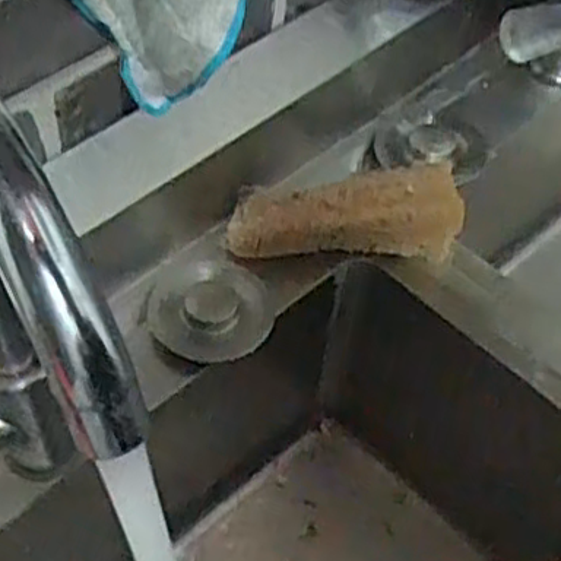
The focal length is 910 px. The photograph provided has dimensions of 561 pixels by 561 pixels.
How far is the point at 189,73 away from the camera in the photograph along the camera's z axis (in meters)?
0.493

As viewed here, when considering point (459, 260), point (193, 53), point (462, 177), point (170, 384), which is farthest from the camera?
point (462, 177)

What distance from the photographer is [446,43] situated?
0.771 meters

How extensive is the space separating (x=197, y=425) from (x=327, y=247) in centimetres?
24.0

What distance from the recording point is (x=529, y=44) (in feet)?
2.488

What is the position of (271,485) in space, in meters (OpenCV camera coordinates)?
(-0.008, 0.183, 0.808)

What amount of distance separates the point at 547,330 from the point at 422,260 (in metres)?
0.100

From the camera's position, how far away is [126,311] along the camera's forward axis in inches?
23.82

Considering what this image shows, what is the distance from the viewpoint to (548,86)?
0.805 metres

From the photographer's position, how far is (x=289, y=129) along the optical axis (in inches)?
30.31

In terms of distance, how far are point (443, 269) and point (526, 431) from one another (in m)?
0.125

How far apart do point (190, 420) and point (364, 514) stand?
176 mm

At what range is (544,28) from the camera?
73.4 cm

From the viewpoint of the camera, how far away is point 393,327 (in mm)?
685

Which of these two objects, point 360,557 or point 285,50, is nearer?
point 285,50

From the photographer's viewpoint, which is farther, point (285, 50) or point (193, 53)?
point (285, 50)

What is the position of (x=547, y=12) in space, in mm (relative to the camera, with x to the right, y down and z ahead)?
(201, -203, 714)

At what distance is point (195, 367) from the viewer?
23.62 inches

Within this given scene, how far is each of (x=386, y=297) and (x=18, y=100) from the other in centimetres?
29.7

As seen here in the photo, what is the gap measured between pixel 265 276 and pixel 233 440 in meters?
0.221

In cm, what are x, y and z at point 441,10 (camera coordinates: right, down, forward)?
(13.0, -21.9, 75.9)

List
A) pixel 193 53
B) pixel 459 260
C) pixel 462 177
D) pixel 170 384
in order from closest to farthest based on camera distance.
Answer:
pixel 193 53 → pixel 170 384 → pixel 459 260 → pixel 462 177
